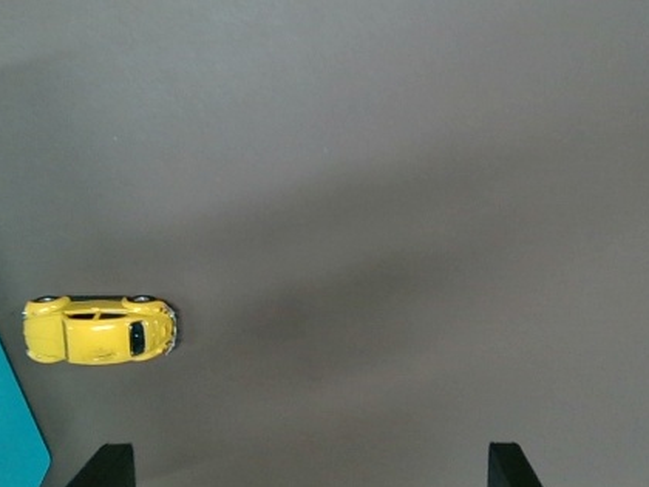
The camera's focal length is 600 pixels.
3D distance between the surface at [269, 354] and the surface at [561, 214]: 0.256 metres
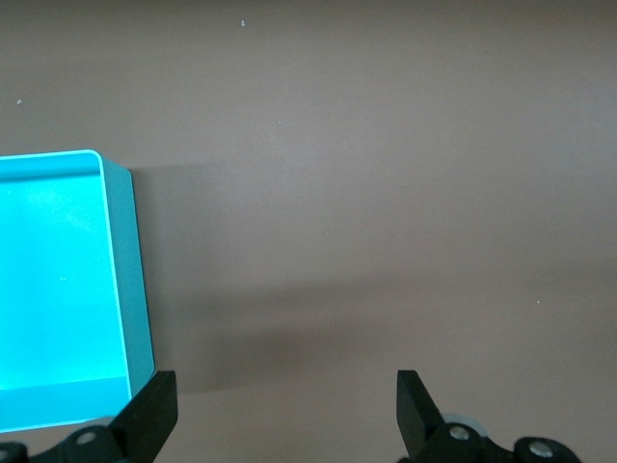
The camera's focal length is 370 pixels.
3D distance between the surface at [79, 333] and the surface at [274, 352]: 0.283 metres
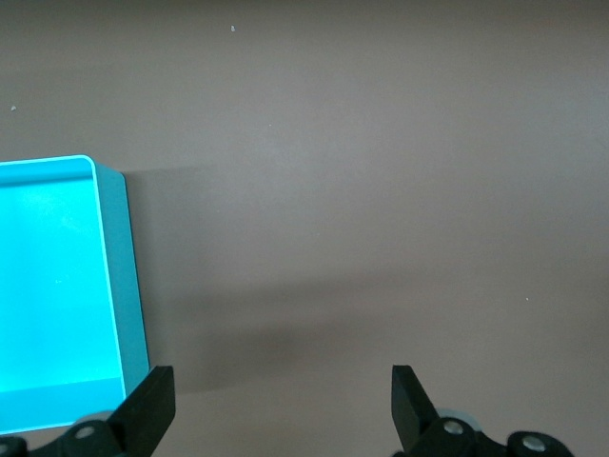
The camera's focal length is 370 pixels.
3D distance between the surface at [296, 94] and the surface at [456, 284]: 0.371 metres
